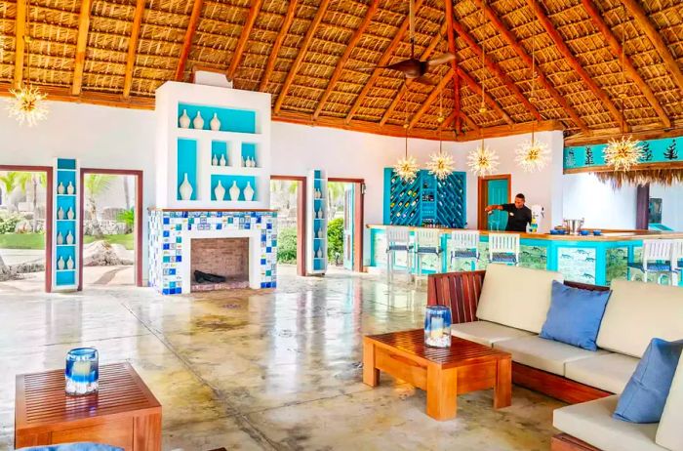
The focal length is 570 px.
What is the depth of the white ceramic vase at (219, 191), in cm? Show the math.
Endpoints: (219, 180), (219, 201)
Physical size ≈ 32.6 cm
Apparent size = 201 − 180 = 21 px
Depth = focal length × physical size / apparent size = 570 × 32.6 / 21 = 884.9 cm
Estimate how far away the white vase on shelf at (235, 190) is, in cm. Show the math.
Endpoints: (234, 180), (234, 201)
Physical size ≈ 32.8 cm
Apparent size = 201 − 180 = 21 px
Depth = focal length × physical size / apparent size = 570 × 32.8 / 21 = 890.3 cm
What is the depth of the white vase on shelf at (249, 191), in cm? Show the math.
Endpoints: (249, 181), (249, 201)
Physical size ≈ 32.1 cm
Apparent size = 201 − 181 = 20 px
Depth = focal length × physical size / apparent size = 570 × 32.1 / 20 = 914.9 cm
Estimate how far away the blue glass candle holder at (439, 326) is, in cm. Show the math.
Endpoints: (438, 305), (437, 348)
Physical size ≈ 28.5 cm
Apparent size = √((438 − 437)² + (348 − 305)²) = 43 px
Depth = focal length × physical size / apparent size = 570 × 28.5 / 43 = 377.8 cm
